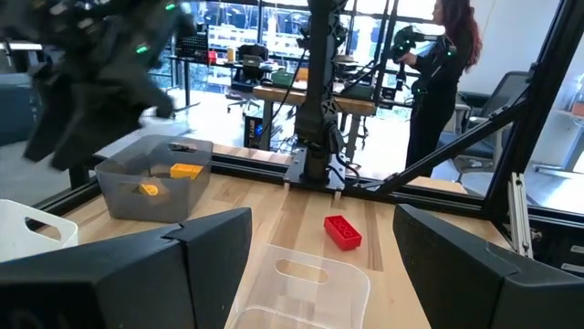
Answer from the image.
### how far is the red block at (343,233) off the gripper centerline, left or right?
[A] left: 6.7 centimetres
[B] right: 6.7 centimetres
[B]

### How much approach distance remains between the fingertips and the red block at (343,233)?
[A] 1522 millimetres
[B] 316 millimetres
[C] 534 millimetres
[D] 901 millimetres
[B]

